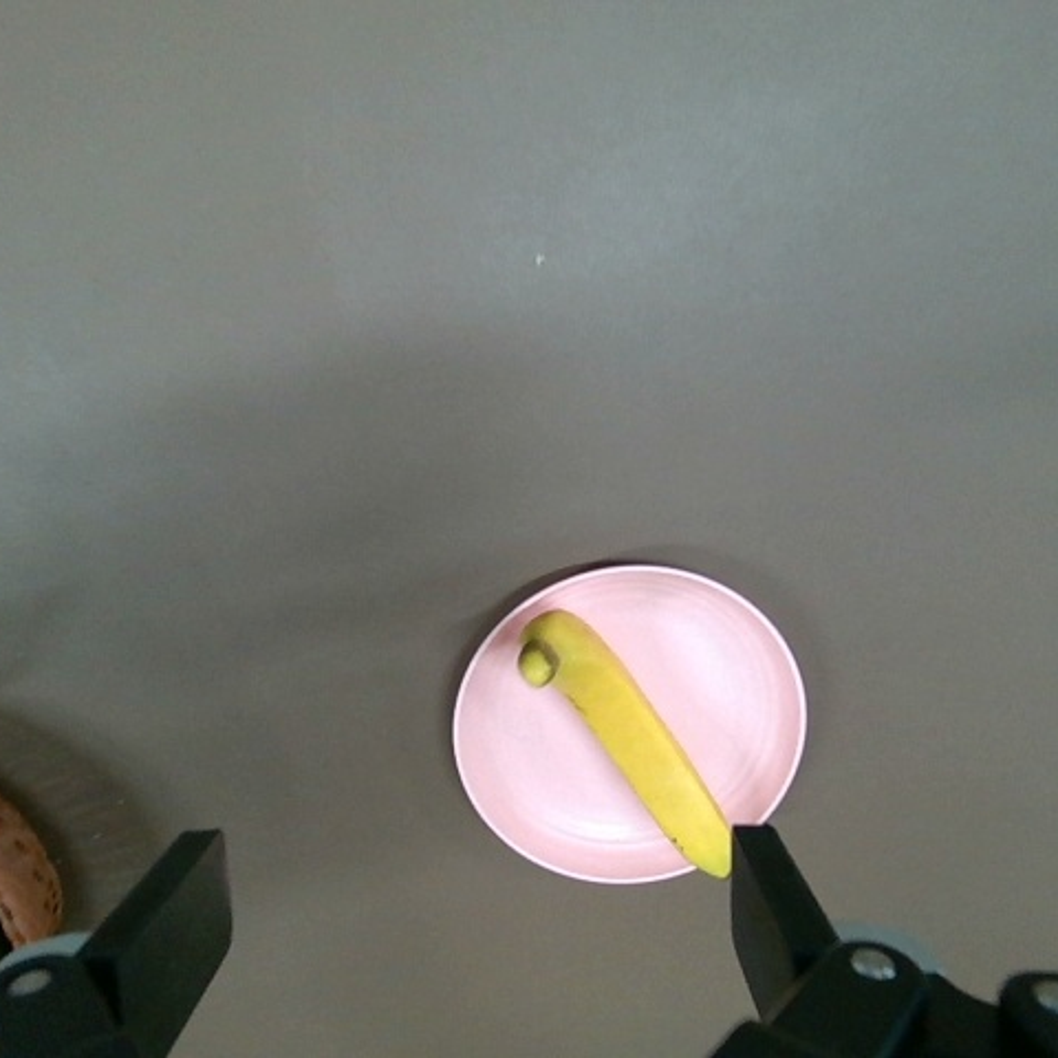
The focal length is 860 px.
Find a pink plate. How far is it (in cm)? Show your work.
Pixel: (719, 673)
Edge pixels: (483, 819), (770, 625)
Size in the image = √((770 - 483)² + (819 - 625)²) = 346 px
Real size ≈ 19.5 cm
Distance = focal length × real size / size in the image = 860 × 19.5 / 346 = 48.5 cm
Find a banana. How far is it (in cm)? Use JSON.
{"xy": [563, 655], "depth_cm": 45.0}
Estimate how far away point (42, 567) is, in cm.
45.9
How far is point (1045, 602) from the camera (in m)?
0.479
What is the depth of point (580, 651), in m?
0.451
